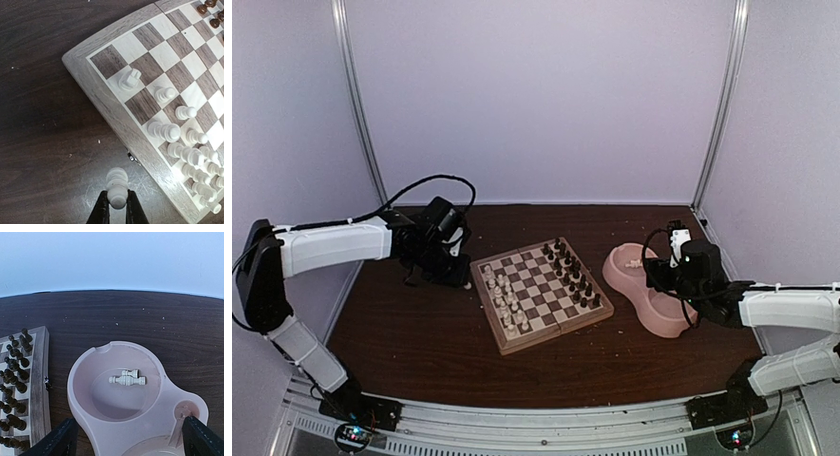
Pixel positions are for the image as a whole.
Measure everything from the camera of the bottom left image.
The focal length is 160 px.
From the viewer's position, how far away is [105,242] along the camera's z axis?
0.395 metres

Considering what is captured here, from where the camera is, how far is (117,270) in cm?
45.6

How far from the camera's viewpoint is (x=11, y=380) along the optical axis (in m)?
0.205

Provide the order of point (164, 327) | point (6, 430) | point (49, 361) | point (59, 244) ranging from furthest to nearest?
point (59, 244) → point (164, 327) → point (49, 361) → point (6, 430)

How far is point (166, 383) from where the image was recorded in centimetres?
19.6

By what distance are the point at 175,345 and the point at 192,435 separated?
0.817 ft

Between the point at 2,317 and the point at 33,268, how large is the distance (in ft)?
0.659

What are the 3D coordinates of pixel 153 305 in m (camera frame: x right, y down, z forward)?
(0.110, -0.102, 0.401)

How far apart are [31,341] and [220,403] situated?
0.385 meters

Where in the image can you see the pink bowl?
[81, 372]

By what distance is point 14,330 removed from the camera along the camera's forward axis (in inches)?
15.25

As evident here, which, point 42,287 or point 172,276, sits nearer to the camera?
point 172,276

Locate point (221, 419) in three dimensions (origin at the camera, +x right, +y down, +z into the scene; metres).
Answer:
(0.173, 0.124, 0.190)

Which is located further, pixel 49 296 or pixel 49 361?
pixel 49 296

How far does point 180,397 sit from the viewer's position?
18.0 cm

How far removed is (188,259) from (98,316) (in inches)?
12.39

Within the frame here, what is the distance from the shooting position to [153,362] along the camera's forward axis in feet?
0.735

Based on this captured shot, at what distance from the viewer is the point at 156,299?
42.1cm
